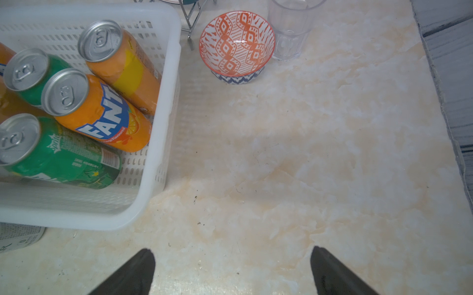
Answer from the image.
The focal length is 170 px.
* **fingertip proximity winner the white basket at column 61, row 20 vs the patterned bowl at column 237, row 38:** patterned bowl
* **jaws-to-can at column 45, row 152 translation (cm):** left: 19.1; up: 1.6; forward: 8.6
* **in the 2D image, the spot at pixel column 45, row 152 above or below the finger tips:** above
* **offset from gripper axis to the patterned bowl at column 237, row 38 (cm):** right: 0.4; up: 12.9
